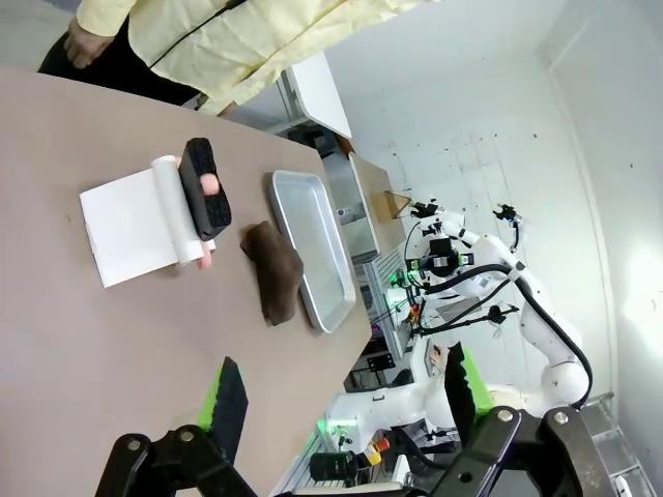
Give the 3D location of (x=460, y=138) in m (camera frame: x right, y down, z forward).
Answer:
(1.228, -1.307, 3.489)

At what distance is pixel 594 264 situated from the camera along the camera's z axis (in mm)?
3302

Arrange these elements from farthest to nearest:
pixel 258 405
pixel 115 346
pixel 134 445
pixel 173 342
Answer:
pixel 258 405 > pixel 173 342 > pixel 115 346 > pixel 134 445

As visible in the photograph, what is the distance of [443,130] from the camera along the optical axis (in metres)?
3.52

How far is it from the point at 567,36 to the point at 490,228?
80.42 inches

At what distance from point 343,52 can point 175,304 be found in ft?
10.17

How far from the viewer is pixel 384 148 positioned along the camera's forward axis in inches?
147.53

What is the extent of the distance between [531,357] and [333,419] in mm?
3433

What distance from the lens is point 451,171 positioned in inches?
141.59

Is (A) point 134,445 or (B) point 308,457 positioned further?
(B) point 308,457

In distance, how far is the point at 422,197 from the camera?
12.279ft

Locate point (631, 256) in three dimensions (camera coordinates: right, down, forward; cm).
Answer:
(255.2, -10.0, 256.4)

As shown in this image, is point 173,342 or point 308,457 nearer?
point 173,342

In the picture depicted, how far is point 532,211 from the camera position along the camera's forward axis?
134.58 inches

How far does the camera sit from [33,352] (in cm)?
23.7

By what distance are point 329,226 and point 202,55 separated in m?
0.57

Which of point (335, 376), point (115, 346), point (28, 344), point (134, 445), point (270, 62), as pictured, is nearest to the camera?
point (134, 445)

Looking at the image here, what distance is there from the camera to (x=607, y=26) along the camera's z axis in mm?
1632

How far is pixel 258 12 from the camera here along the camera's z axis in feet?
1.56

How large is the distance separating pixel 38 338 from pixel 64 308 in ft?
0.14

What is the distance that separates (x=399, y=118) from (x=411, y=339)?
7.734 ft

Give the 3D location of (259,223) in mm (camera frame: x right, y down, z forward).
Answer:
(-145, -82, 672)

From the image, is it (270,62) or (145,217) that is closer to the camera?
(145,217)
